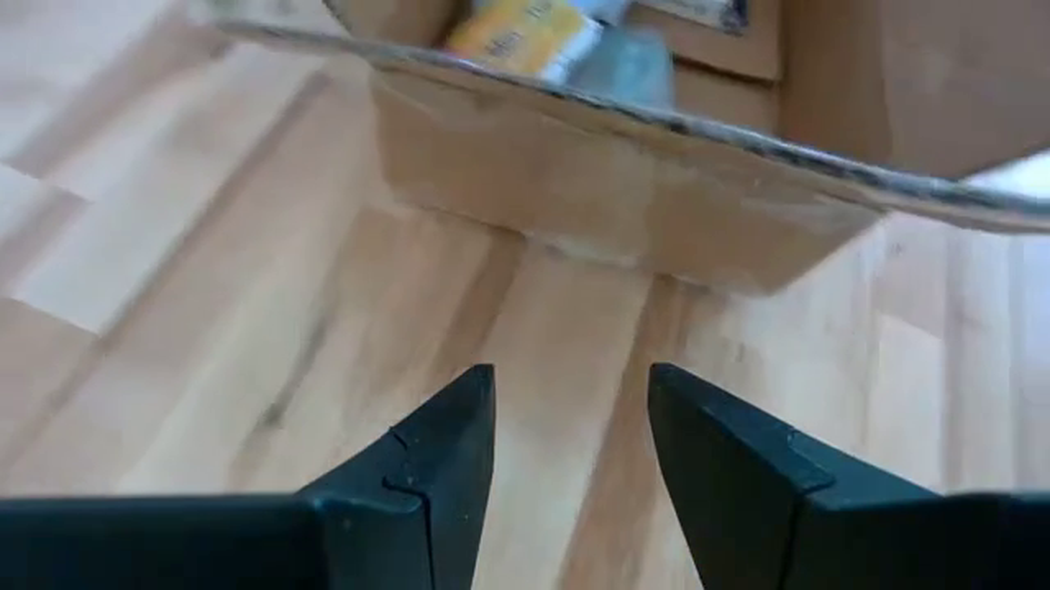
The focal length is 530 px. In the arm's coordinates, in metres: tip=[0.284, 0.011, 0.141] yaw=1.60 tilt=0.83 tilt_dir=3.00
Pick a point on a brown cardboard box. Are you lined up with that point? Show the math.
Brown cardboard box: pixel (676, 194)
Spot straight below the gripper: (496, 487)
Error right in the image ≈ 0.062 m
Error up in the image ≈ 0.104 m
Image right, in the arm's axes = (cos(yaw), sin(yaw)) = (cos(1.60), sin(1.60)) = (-0.029, 1.000)
Image up, in the arm's axes = (-sin(yaw), cos(yaw)) = (-1.000, -0.029)
Move = error right * image right + error up * image up = 0.062 * (-0.029, 1.000) + 0.104 * (-1.000, -0.029) = (-0.106, 0.059) m
Target = tip + move = (0.284, 0.011) + (-0.106, 0.059) = (0.178, 0.070) m
Length of the move = sqrt((-0.106)^2 + 0.059^2) = 0.121 m
Lined up (within 0.02 m)? 0.121 >= 0.02, so no
